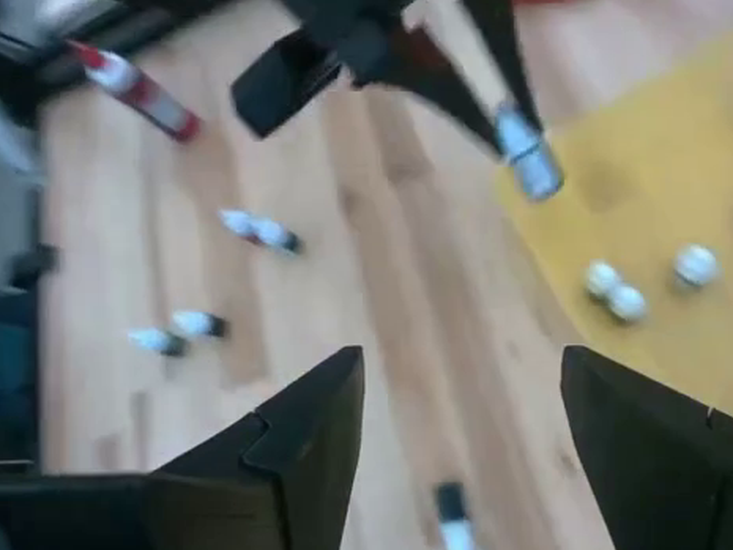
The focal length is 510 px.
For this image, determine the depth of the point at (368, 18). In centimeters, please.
Estimated at 20.6 centimeters.
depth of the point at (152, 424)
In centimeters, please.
The point at (152, 424) sits about 43.4 centimeters away.
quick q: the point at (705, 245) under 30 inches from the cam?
yes
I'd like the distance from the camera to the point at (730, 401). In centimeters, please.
28.1 centimeters, roughly.
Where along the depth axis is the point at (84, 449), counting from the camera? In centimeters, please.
It's 45.3 centimeters away.
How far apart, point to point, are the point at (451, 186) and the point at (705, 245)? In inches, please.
Roughly 7.1 inches.
